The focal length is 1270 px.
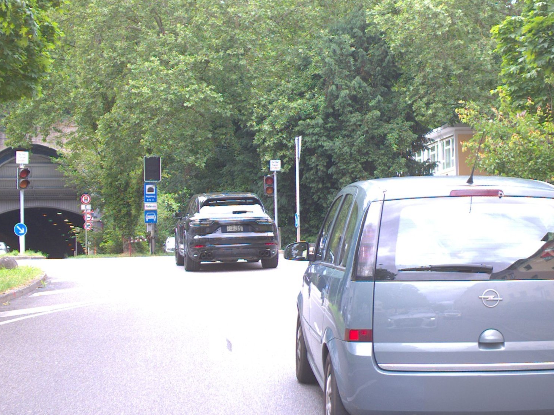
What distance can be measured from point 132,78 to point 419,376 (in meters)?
50.2

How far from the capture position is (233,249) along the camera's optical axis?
25.8 metres

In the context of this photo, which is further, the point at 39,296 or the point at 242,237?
the point at 242,237

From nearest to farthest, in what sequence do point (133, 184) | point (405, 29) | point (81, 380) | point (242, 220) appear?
1. point (81, 380)
2. point (242, 220)
3. point (405, 29)
4. point (133, 184)

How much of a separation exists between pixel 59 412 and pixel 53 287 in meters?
13.5

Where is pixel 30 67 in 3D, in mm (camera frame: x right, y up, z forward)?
(-4668, 2630, 24156)

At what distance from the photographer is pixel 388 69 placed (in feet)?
158

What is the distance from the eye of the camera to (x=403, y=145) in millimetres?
46978

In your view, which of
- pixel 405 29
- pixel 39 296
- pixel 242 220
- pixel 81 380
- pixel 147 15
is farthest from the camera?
pixel 147 15

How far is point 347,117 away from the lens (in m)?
48.3

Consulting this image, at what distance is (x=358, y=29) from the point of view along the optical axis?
165 feet

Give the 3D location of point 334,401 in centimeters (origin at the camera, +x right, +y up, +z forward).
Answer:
(34, -115, 755)

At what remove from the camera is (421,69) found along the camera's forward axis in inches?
1923

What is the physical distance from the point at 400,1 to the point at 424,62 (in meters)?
2.46

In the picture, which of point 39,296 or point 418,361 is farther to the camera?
point 39,296

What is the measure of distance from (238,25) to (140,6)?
15.9ft

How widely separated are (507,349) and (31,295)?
579 inches

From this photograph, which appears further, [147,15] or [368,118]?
[147,15]

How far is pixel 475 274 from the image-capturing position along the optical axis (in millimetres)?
6799

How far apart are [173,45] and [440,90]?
1070 centimetres

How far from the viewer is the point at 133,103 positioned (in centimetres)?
5706

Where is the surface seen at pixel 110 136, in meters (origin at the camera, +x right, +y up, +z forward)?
(-8.60, 3.65, 65.98)

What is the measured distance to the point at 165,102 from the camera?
49390mm
